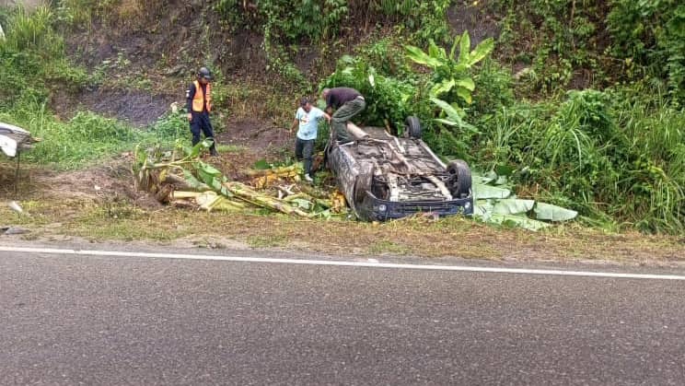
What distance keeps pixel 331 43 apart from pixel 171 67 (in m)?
4.71

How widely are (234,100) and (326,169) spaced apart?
498 centimetres

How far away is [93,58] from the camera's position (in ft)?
55.9

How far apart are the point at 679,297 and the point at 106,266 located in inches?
205

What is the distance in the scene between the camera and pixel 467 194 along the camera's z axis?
8328 millimetres

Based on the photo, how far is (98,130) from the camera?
42.3 ft

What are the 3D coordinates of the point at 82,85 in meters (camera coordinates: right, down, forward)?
(-7.21, -2.99, 15.98)

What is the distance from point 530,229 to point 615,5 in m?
9.19

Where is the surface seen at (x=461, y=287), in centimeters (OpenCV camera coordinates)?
(106, 84, 512)

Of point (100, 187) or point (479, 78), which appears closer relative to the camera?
point (100, 187)

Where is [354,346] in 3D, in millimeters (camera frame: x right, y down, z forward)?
(78, 1041, 3900)

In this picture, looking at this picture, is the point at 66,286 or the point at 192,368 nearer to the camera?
the point at 192,368

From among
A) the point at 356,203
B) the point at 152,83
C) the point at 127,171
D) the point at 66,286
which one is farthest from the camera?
the point at 152,83

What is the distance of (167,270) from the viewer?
533 centimetres

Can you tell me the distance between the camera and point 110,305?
4.48 meters

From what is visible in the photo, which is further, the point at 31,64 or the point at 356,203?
the point at 31,64

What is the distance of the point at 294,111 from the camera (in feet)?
48.2

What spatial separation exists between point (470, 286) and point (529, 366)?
1.47 metres

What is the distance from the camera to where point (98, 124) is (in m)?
12.9

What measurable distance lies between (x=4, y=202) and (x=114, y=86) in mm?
8552

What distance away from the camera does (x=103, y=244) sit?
6164 millimetres

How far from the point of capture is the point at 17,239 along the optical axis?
20.6 feet

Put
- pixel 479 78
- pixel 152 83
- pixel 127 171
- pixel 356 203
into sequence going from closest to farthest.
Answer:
pixel 356 203, pixel 127 171, pixel 479 78, pixel 152 83
